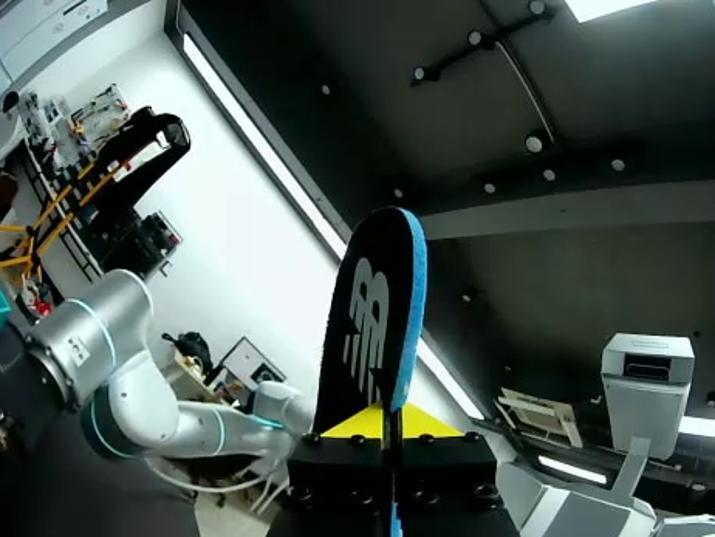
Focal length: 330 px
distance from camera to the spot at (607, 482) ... 8.1 feet
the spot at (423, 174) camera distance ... 9.6 feet
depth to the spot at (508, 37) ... 5.0 feet
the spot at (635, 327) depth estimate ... 6.7 feet
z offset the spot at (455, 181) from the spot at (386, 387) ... 8.5 feet
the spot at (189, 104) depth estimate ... 8.8 feet
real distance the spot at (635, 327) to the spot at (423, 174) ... 7.9 feet
